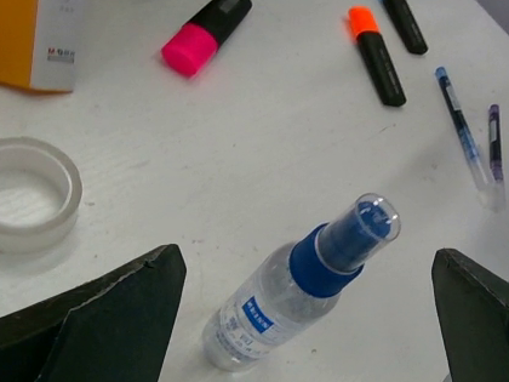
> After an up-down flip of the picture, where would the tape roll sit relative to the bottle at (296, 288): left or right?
Left
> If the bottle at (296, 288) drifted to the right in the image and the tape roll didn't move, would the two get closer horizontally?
No
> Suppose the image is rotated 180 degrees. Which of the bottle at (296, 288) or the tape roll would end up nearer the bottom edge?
The tape roll
